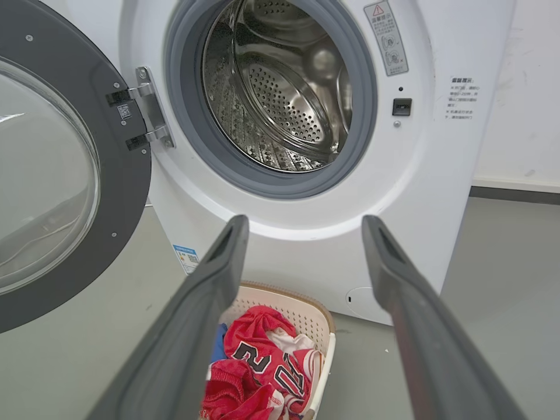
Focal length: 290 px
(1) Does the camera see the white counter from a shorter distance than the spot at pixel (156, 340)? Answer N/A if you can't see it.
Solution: N/A
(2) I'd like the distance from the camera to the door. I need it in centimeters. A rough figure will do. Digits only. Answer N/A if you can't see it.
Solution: 50
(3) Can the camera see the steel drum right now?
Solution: yes
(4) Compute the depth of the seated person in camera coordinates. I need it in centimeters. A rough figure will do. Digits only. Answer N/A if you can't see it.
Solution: N/A
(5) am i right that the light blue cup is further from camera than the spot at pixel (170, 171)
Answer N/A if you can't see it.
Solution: N/A
